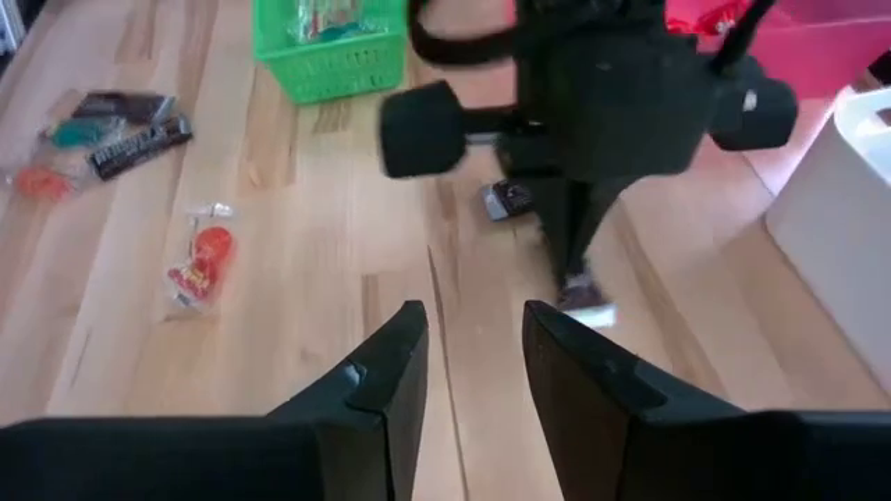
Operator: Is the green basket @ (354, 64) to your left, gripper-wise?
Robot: yes
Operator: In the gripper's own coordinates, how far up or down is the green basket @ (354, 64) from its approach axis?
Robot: up by 6.5 centimeters
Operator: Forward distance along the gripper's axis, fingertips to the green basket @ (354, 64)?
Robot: 26.5 centimeters
